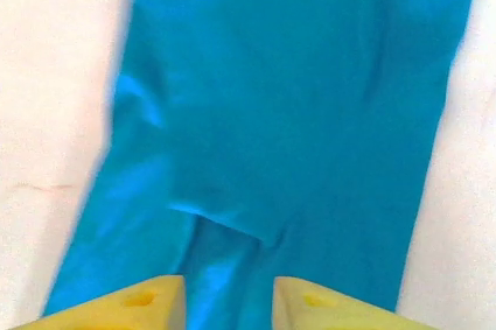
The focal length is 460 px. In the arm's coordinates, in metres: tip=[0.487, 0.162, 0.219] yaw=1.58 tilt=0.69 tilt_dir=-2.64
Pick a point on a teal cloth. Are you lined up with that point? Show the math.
Teal cloth: at (292, 41)
Where the gripper would land, going straight down: (348, 229)
Offset right in the picture ≈ -0.035 m
Offset up in the picture ≈ 0.125 m
Picture right, in the arm's axes = (cos(yaw), sin(yaw)) = (cos(1.58), sin(1.58)) = (-0.009, 1.000)
Picture up, in the arm's axes = (-sin(yaw), cos(yaw)) = (-1.000, -0.009)
Move = offset right * picture right + offset up * picture up = -0.035 * (-0.009, 1.000) + 0.125 * (-1.000, -0.009) = (-0.125, -0.036) m
New position = tip + move = (0.487, 0.162) + (-0.125, -0.036) = (0.362, 0.126) m
Distance to move = sqrt((-0.125)^2 + (-0.036)^2) = 0.130 m
Lined up (within 0.02 m)? 0.130 >= 0.02, so no
